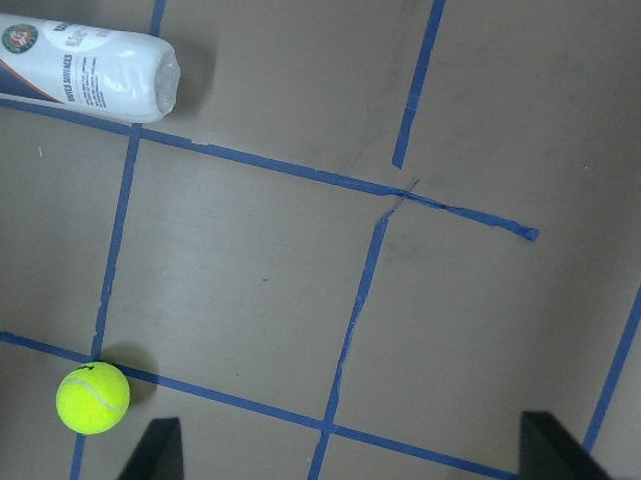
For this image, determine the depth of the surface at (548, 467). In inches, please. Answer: 5.1 inches
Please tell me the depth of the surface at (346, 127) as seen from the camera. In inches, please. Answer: 19.3 inches
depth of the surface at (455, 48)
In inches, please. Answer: 18.7 inches
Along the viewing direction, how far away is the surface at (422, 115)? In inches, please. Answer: 19.1 inches
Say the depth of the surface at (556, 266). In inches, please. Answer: 19.4 inches
